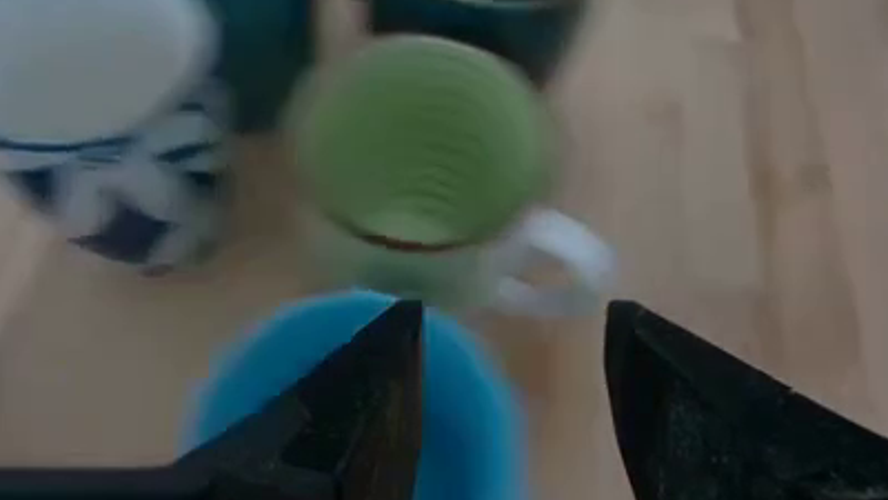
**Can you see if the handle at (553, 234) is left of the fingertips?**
no

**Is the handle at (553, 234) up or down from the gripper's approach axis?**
down

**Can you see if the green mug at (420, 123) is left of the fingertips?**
yes

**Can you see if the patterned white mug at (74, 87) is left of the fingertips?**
yes

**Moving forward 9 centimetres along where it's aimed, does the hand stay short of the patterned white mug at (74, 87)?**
yes

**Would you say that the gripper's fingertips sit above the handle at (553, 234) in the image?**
no

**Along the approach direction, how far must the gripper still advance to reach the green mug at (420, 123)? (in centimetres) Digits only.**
16.8

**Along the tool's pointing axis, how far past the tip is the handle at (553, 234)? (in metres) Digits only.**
0.124

